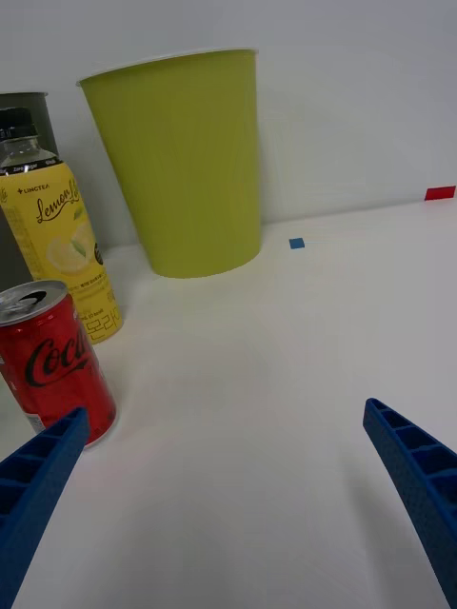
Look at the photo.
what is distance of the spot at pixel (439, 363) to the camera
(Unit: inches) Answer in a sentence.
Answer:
The spot at pixel (439, 363) has a depth from the camera of 10.6 inches.
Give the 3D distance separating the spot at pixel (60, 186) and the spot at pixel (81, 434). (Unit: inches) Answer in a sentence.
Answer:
The Euclidean distance from the spot at pixel (60, 186) to the spot at pixel (81, 434) measures 9.3 inches.
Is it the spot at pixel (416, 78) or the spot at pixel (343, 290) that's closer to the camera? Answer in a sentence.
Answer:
The nearer to the camera, of the spot at pixel (416, 78) and the spot at pixel (343, 290), is the spot at pixel (343, 290).
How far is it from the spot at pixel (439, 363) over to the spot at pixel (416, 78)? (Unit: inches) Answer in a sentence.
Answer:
In the real scene, the spot at pixel (439, 363) and the spot at pixel (416, 78) are separated by 17.5 inches, point to point.
